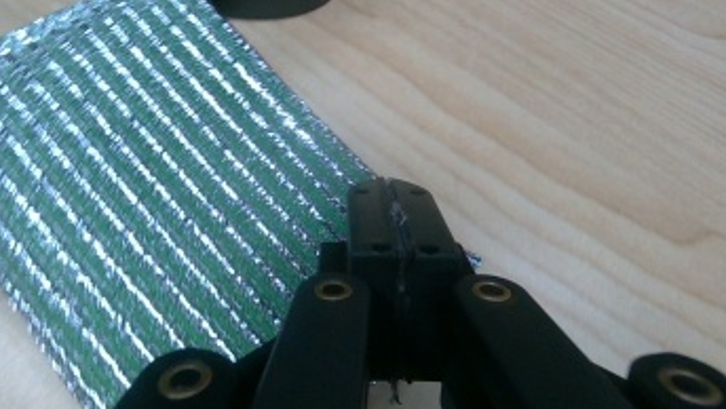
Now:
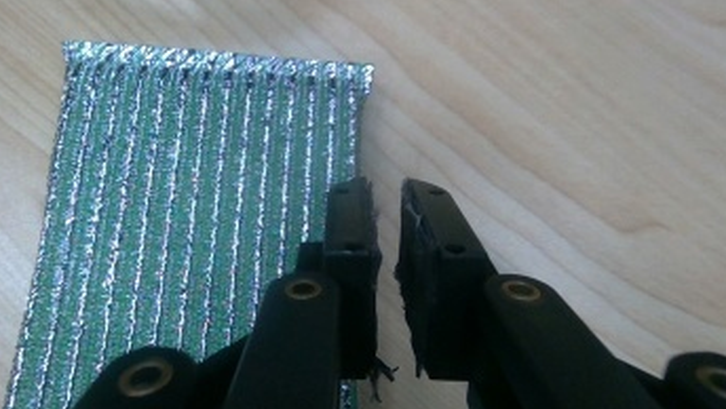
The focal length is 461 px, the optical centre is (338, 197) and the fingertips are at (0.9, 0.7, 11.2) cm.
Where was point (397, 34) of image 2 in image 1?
[415, 62]
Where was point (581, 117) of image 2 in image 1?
[611, 130]
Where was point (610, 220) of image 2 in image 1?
[666, 233]
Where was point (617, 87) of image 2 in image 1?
[639, 100]
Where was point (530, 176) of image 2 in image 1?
[574, 192]
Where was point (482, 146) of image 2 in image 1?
[518, 165]
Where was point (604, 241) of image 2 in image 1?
[664, 255]
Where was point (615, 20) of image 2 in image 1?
[621, 38]
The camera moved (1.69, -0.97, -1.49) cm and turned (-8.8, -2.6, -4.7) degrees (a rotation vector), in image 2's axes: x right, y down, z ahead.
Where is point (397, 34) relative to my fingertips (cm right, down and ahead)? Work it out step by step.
Same point in image 1: (415, 62)
Lens distortion: small
Corrected for the turn = (415, 62) rotated by (8.8, 2.6, 4.7) degrees = (457, -13)
Shift in x = 457 − 397 = 60 px
Pixels from centre = 457 − 338 = 119 px
Depth = (focal length × move right − pixels from centre × move ahead) ÷ shift = (461 × 1.69 − 119 × (-1.49)) ÷ 60 = (779.09 − (-177.31)) ÷ 60 = 956.4 ÷ 60 = 15.9 cm
Right of the camera = (x − centre x) × depth ÷ focal length = (397 − 338) × 15.9 ÷ 461 = 2.0 cm
Down from the camera = (y − centre y) × depth ÷ focal length = (34 − 197) × 15.9 ÷ 461 = -5.6 cm
Offset = (right, down, depth) − fingertips = (2.0, -5.6, 15.9) − (0.9, 0.7, 11.2) = (1.1, -6.3, 4.7) cm
Would the fingertips close on that exact spot? no
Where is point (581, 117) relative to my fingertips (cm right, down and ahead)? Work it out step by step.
Same point in image 1: (611, 130)
Lens distortion: small
Corrected for the turn = (611, 130) rotated by (8.8, 2.6, 4.7) degrees = (657, 78)
Shift in x = 657 − 581 = 76 px
Pixels from centre = 657 − 338 = 319 px
Depth = (focal length × move right − pixels from centre × move ahead) ÷ shift = (461 × 1.69 − 319 × (-1.49)) ÷ 76 = (779.09 − (-475.31)) ÷ 76 = 1254.4 ÷ 76 = 16.5 cm
Right of the camera = (x − centre x) × depth ÷ focal length = (581 − 338) × 16.5 ÷ 461 = 8.7 cm
Down from the camera = (y − centre y) × depth ÷ focal length = (117 − 197) × 16.5 ÷ 461 = -2.9 cm
Offset = (right, down, depth) − fingertips = (8.7, -2.9, 16.5) − (0.9, 0.7, 11.2) = (7.8, -3.6, 5.3) cm
Would the fingertips close on that exact spot? no
